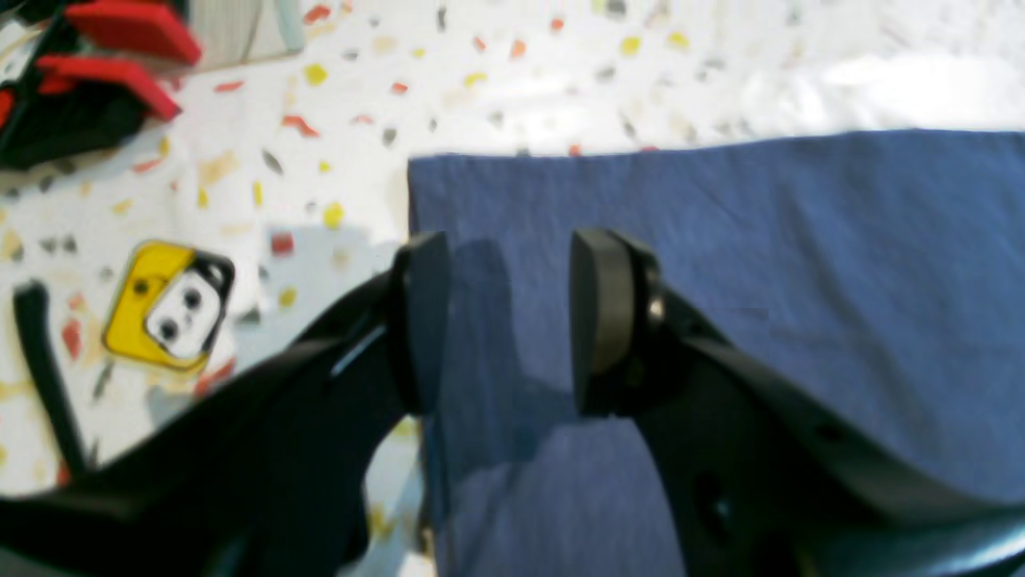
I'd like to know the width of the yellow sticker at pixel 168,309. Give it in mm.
around 47 mm

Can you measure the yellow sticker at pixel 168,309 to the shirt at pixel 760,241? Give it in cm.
around 27.1 cm

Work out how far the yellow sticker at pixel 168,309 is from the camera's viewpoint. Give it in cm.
around 18.7 cm

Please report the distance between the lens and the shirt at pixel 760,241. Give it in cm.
around 20.9 cm

